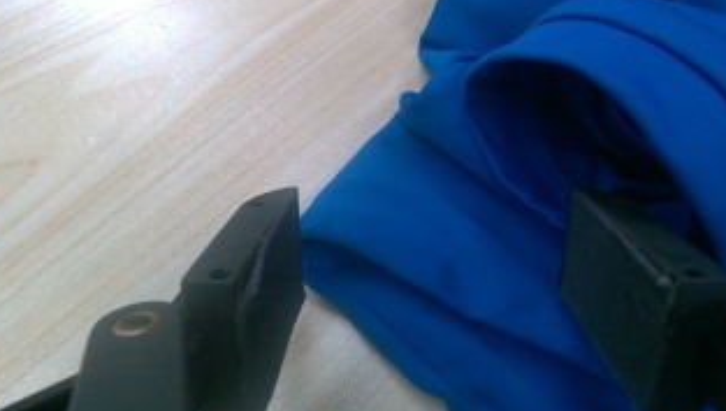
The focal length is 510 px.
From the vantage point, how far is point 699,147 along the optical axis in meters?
0.066

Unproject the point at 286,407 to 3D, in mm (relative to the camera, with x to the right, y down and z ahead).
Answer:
(-17, 44, 112)

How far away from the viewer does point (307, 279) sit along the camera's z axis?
105 mm

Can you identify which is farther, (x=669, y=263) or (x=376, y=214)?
(x=376, y=214)

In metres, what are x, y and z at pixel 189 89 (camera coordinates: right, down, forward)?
(-0.052, -0.035, 0.151)

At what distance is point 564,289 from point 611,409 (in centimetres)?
2.3

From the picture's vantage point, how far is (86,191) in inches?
5.31

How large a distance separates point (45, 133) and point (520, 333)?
13.5 cm

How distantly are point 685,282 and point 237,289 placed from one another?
59mm

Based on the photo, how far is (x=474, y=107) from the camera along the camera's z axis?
0.100m

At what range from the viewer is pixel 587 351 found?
0.304ft

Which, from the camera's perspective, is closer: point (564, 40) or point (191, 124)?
point (564, 40)

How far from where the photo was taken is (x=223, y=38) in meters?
0.161

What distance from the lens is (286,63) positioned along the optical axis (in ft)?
0.514

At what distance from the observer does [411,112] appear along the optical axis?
119mm

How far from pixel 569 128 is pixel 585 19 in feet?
0.101

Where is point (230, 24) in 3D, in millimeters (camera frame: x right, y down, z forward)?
(-43, -59, 164)

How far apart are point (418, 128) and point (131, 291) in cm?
7.9

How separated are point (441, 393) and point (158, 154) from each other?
0.098 metres

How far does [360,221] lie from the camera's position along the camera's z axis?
0.334 ft

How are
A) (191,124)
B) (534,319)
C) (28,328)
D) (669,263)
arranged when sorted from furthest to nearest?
(191,124)
(28,328)
(534,319)
(669,263)

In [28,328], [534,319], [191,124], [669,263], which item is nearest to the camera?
[669,263]

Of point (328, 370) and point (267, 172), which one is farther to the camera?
point (267, 172)
